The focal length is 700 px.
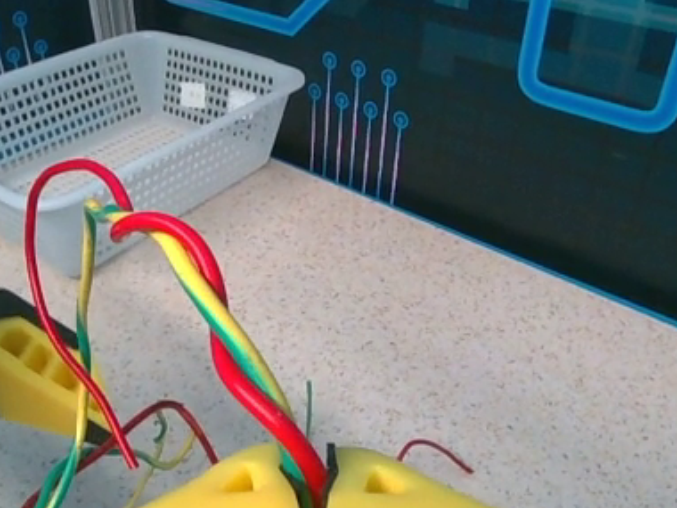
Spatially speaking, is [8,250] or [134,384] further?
[8,250]

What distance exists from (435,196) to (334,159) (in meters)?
0.13

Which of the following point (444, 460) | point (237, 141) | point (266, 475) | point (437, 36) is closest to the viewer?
point (266, 475)

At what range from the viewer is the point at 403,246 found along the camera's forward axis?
0.66 metres

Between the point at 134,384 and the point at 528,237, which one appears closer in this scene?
the point at 134,384

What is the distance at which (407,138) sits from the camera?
0.70 metres

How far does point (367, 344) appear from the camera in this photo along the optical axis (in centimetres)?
55.0

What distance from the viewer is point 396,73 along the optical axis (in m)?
0.67

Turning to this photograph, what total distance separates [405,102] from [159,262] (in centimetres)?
28.1

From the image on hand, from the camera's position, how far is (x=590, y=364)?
1.777 feet

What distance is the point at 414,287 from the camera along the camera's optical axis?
2.007ft

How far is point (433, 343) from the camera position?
55.5cm

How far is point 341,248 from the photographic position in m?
0.66

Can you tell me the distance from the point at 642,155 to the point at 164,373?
40.9cm

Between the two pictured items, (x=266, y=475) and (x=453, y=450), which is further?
(x=453, y=450)

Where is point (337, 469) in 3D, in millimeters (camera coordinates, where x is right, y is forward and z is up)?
(0, 84, -26)

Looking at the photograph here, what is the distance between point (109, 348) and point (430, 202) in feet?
1.15

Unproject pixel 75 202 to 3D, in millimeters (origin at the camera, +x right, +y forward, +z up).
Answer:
(-199, 517, 39)

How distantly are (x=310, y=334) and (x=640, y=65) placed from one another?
32.6 cm

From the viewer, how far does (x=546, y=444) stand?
18.81 inches

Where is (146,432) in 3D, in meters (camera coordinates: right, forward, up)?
(-0.130, 0.473, -0.121)

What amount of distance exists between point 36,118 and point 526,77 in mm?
510

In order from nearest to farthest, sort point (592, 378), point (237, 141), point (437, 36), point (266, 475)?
point (266, 475) < point (592, 378) < point (437, 36) < point (237, 141)
